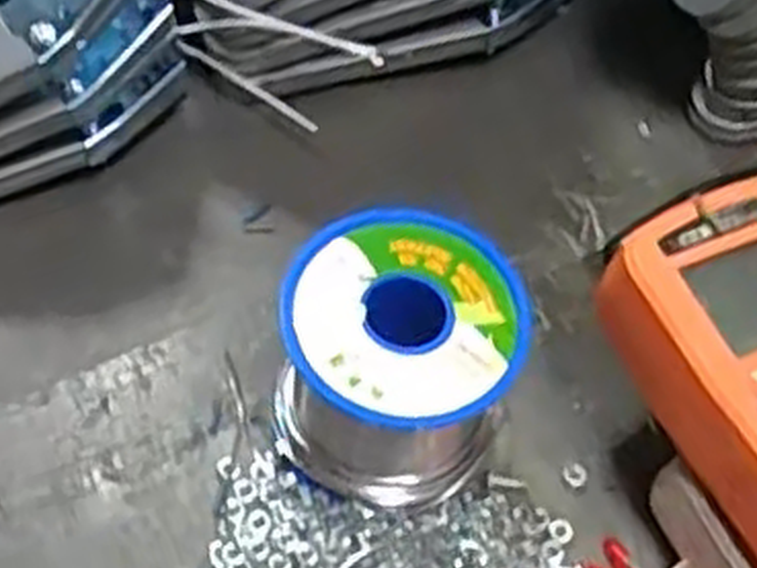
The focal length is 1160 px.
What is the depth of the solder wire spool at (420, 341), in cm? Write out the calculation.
Edges: (402, 208), (402, 510)
Physical size ≈ 8.6 cm
Size in pixels = 510 - 208 = 302 px
Distance = focal length * physical size / size in pixels = 1160 * 8.6 / 302 = 33.0 cm
